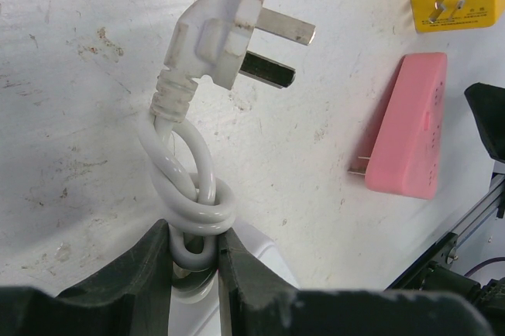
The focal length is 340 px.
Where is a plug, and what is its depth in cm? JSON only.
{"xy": [219, 22], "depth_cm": 9.8}
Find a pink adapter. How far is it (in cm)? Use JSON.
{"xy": [401, 169], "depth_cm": 27.0}
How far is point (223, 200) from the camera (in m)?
0.126
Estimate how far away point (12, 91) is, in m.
0.143
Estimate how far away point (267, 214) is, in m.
0.259
